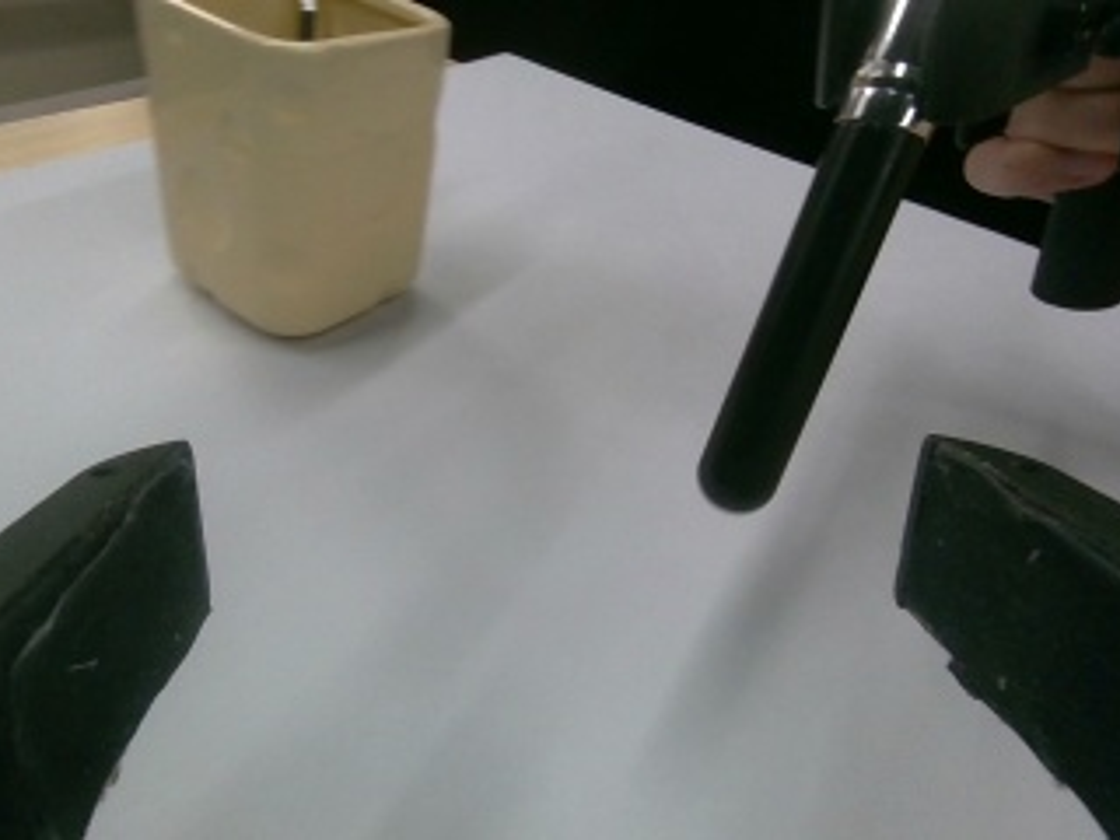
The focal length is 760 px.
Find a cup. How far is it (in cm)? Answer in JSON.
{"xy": [292, 82], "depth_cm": 22.1}
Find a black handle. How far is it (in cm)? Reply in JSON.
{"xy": [866, 169], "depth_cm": 13.5}
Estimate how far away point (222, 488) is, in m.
0.230
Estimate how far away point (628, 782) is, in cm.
18.1
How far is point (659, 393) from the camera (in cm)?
30.2
